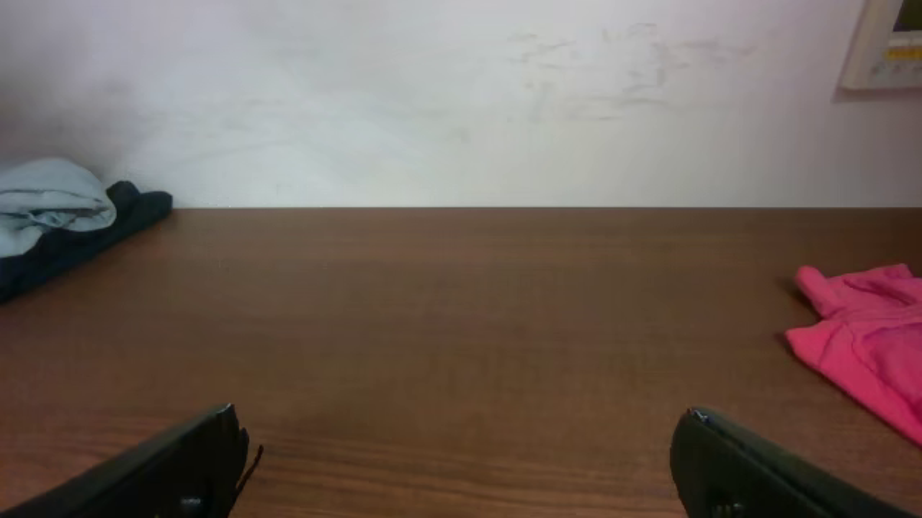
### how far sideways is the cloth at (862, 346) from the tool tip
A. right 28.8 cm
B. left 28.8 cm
A

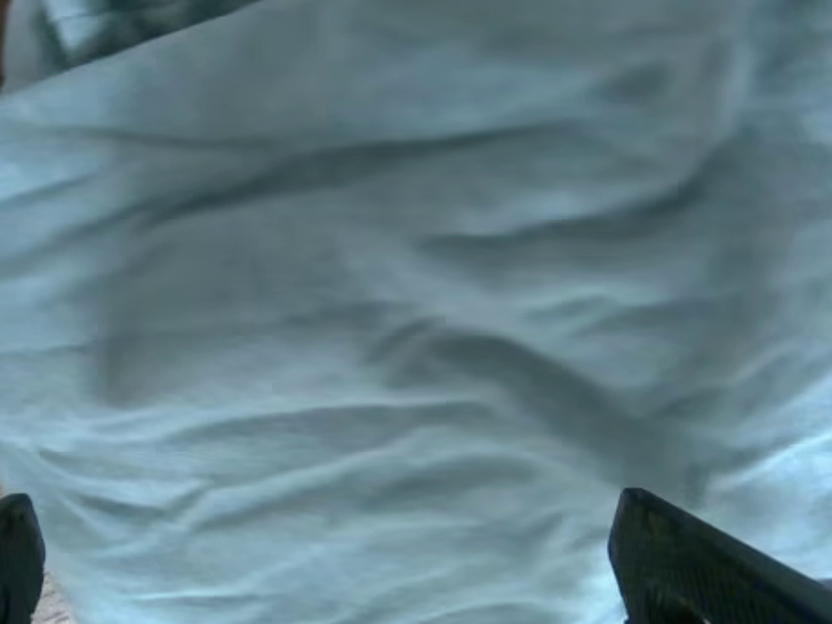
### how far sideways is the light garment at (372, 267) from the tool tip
right 0.9 cm

